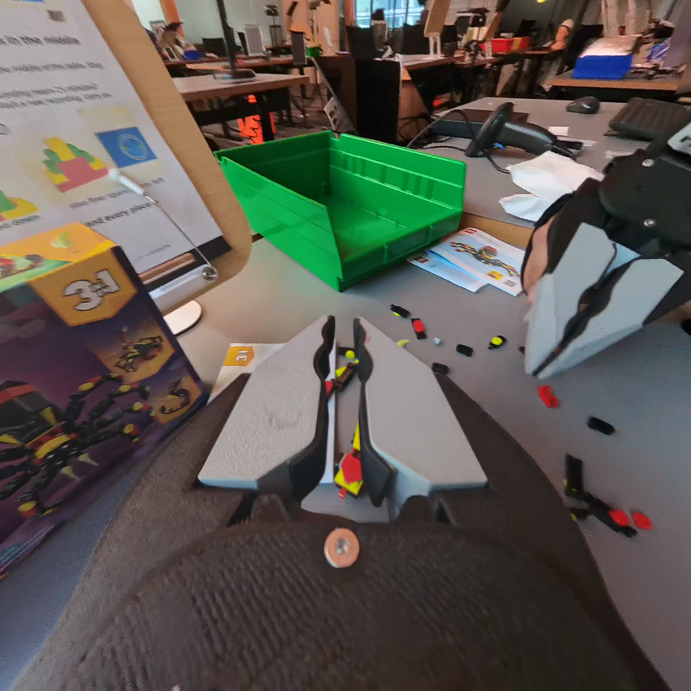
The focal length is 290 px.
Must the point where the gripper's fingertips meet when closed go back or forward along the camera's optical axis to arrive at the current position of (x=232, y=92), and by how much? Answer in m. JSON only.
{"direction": "forward", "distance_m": 1.290}

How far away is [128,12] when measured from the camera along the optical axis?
8.67 inches

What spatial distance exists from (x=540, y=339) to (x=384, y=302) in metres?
0.17

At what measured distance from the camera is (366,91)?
67.7cm

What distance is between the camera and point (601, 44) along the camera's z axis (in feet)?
5.89

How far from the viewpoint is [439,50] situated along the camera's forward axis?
274.9cm

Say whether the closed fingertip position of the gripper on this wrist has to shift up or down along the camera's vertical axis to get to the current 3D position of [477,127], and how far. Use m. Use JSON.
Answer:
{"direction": "up", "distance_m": 0.513}

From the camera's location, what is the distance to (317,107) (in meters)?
4.76

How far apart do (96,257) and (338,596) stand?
16.9 cm

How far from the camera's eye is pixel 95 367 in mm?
156

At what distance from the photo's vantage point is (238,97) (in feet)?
5.14

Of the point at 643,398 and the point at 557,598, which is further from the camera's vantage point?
the point at 643,398

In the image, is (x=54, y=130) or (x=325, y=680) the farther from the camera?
(x=54, y=130)

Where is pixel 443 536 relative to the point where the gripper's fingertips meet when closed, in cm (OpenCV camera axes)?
(1.8, 4.9, -10.1)

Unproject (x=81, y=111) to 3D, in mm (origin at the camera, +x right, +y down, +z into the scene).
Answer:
(-184, -163, 202)

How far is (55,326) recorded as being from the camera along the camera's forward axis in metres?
0.14

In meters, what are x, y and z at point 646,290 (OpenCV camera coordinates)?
(0.179, -0.033, 0.173)

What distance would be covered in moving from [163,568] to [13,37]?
0.32 meters

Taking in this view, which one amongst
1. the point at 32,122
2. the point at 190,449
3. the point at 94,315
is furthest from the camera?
the point at 32,122

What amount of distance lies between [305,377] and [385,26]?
509.0 cm

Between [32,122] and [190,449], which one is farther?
[32,122]

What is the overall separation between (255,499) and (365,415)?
0.112 ft

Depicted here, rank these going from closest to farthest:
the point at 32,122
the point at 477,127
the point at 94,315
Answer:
the point at 94,315, the point at 32,122, the point at 477,127

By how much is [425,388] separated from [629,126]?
1.01 meters

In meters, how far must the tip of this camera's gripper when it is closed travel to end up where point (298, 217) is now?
0.22

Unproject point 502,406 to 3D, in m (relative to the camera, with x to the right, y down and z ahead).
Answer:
(0.127, 0.049, 0.234)

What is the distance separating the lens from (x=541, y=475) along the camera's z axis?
66 mm
